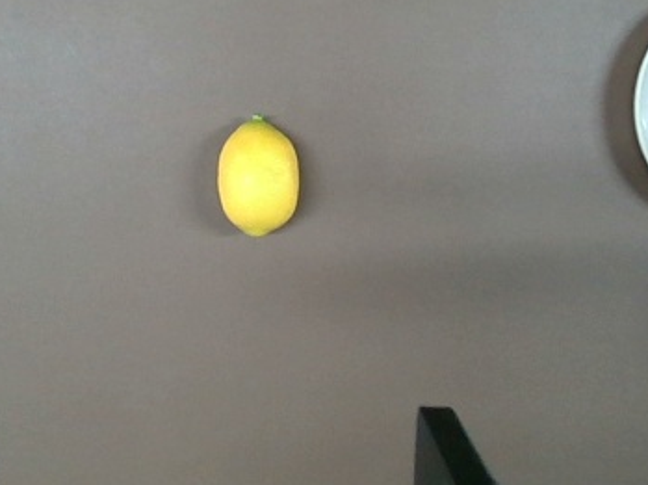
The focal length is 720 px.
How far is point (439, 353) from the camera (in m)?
0.607
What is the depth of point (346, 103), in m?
0.591
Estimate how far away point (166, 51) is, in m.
0.585
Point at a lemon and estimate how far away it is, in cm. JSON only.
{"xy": [259, 162], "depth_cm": 54.1}
